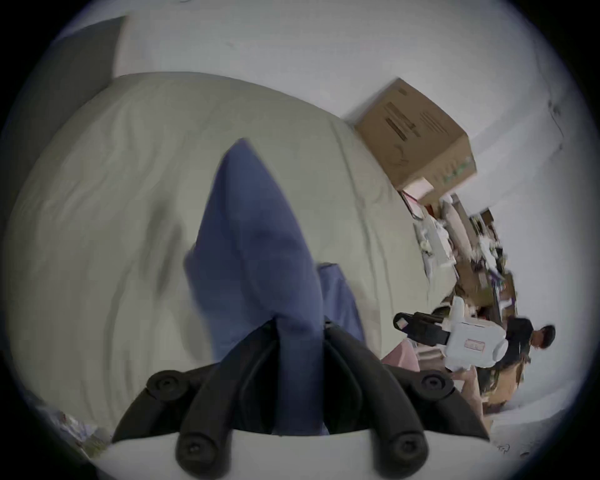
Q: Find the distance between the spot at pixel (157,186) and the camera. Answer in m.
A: 0.247 m
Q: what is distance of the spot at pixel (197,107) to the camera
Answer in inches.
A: 15.5 in
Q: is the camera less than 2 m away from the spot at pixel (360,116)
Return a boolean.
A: true
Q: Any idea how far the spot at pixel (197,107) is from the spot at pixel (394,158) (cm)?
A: 92.7 cm
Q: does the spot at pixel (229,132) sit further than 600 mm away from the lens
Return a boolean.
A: false
